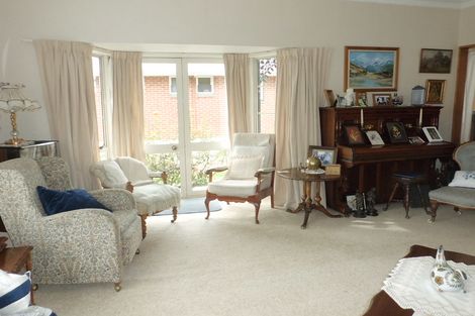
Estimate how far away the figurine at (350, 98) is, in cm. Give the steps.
Edges: (349, 88), (349, 106)
True size: about 22.7 cm
Apparent size = 106 - 88 = 18 px
Focal length: about 340 px
Depth = focal length * true size / apparent size = 340 * 22.7 / 18 = 428.8 cm
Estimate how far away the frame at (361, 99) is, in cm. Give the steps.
Edges: (361, 90), (361, 106)
True size: about 19.7 cm
Apparent size = 106 - 90 = 16 px
Depth = focal length * true size / apparent size = 340 * 19.7 / 16 = 418.6 cm
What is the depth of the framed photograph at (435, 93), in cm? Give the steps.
Edges: (435, 79), (435, 104)
True size: about 36.4 cm
Apparent size = 104 - 79 = 25 px
Depth = focal length * true size / apparent size = 340 * 36.4 / 25 = 495.0 cm
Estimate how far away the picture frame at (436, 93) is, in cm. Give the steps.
Edges: (435, 79), (435, 104)
True size: about 36.4 cm
Apparent size = 104 - 79 = 25 px
Depth = focal length * true size / apparent size = 340 * 36.4 / 25 = 495.0 cm
